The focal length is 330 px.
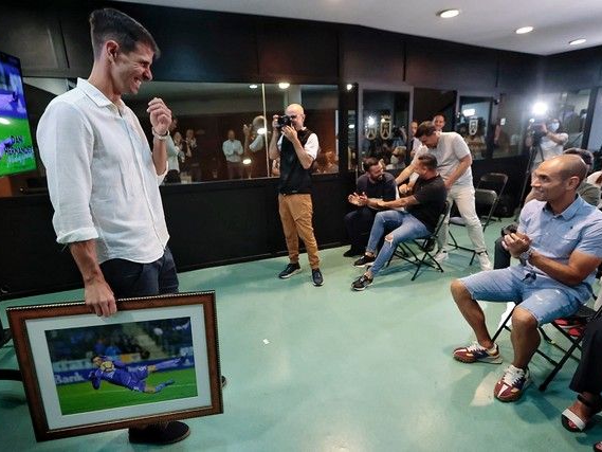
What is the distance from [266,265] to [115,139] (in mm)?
2568

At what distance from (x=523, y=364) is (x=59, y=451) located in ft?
7.31

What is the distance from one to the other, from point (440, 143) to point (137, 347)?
3.11 metres

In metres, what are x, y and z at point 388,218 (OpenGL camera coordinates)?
(0.86, 0.07, -3.21)

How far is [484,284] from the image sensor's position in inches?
73.6

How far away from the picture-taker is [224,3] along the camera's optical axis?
288 cm

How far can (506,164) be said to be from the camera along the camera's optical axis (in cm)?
557

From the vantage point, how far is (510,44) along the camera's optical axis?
183 inches

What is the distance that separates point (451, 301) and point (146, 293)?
2.31 meters

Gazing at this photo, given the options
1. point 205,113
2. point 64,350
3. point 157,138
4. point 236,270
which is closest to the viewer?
point 64,350

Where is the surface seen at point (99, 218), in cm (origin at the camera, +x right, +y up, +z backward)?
(-67, 2, -112)

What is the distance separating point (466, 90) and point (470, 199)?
2.38 m

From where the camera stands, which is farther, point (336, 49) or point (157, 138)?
point (336, 49)

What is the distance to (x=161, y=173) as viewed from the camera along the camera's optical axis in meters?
1.47

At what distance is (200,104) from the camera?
4362 mm

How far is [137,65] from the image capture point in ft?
3.63

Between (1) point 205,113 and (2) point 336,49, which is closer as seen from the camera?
(2) point 336,49

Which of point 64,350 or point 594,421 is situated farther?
point 594,421

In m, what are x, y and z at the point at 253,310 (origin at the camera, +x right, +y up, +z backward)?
(-0.38, -0.68, -2.64)

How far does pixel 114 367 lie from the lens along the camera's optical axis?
122 cm

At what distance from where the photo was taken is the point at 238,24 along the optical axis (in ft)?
10.5

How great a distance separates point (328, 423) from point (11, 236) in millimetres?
3066

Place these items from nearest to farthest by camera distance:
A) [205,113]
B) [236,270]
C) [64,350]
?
[64,350] < [236,270] < [205,113]
